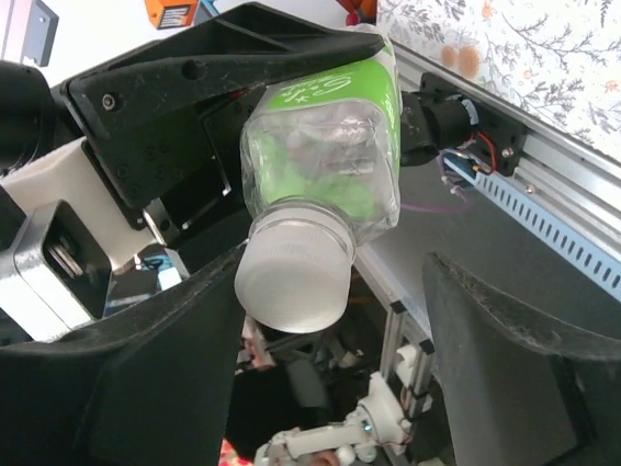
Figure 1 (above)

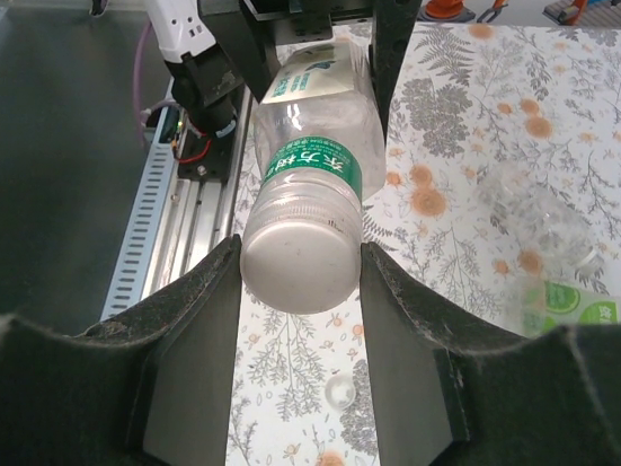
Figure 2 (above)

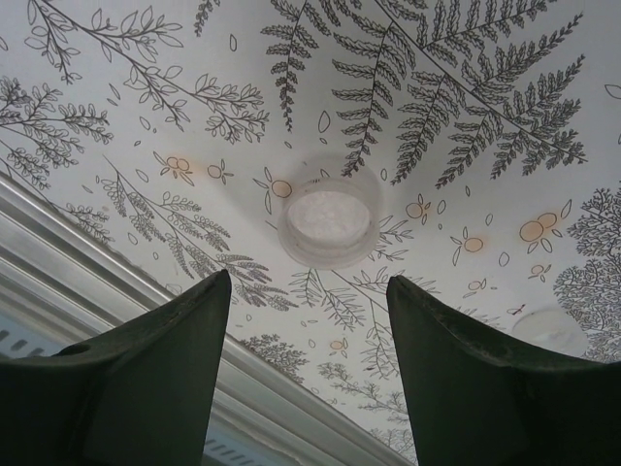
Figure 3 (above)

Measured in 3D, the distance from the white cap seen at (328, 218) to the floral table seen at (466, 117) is 67 mm.
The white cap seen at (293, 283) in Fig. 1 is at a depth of 115 mm.
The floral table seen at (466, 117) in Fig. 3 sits 136 mm from the camera.
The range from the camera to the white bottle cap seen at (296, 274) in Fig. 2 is 139 mm.
